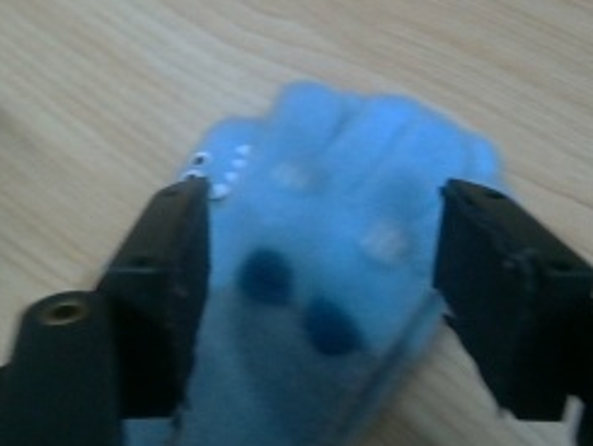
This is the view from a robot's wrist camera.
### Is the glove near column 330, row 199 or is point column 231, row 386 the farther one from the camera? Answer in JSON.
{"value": "glove near column 330, row 199"}

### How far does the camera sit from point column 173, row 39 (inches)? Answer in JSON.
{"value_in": 7}

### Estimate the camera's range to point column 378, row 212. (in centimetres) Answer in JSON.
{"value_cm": 14}

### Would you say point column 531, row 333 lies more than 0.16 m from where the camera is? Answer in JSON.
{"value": false}

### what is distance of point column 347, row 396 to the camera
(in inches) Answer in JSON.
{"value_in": 5}

